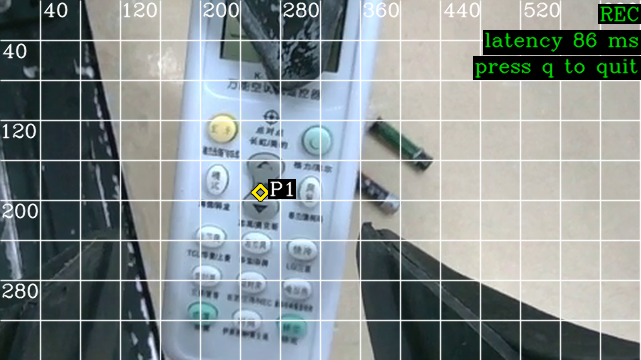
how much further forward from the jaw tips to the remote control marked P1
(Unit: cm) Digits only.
1.0
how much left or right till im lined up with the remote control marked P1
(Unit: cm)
0.5 right
